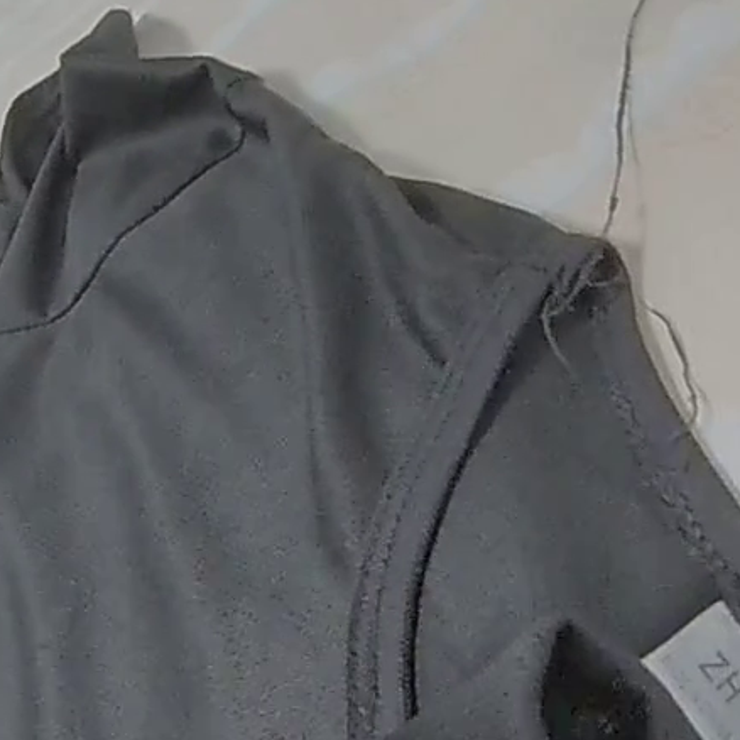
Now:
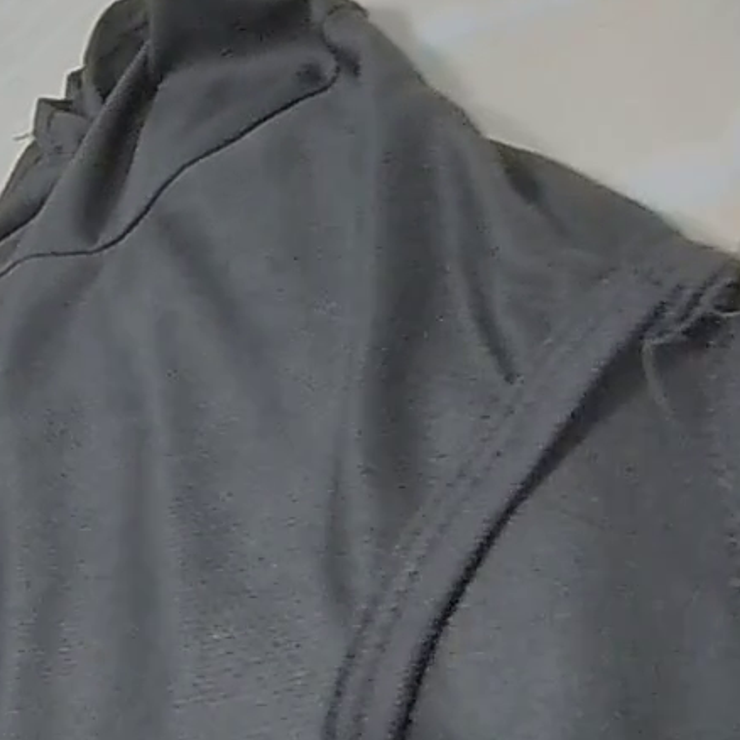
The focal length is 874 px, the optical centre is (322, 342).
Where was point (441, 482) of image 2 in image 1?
[402, 455]
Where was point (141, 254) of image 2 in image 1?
[92, 318]
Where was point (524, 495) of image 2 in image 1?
[469, 451]
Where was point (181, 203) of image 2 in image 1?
[123, 268]
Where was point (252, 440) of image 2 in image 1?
[233, 456]
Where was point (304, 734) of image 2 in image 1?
[330, 676]
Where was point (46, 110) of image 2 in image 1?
out of view
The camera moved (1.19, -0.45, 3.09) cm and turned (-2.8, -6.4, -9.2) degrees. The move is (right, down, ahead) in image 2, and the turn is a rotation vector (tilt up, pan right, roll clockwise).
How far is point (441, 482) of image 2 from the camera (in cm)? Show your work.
Match in image 1: (402, 455)
Lens distortion: small
With the camera's turn undone = (402, 455) rotated by (2.8, 6.4, 9.2) degrees = (485, 433)
Disparity in y = 433 − 482 = -49 px
Pixels from centre = 433 − 342 = 91 px
Depth = (focal length × move down − pixels from centre × move ahead) / disparity = (874 × (-0.45) − 91 × 3.09) / (-49) = (-393.3 − 281.19) / (-49) = -674.49 / (-49) = 13.8 cm
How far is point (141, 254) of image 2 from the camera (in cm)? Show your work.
Match in image 1: (92, 318)
Lens distortion: small
With the camera's turn undone = (92, 318) rotated by (2.8, 6.4, 9.2) degrees = (203, 248)
Disparity in x = 203 − 141 = 62 px
Pixels from centre = 203 − 322 = -119 px
Depth = (focal length × move right − pixels from centre × move ahead) / disparity = (874 × 1.19 − (-119) × 3.09) / 62 = (1040.06 − (-367.71)) / 62 = 1407.77 / 62 = 22.7 cm
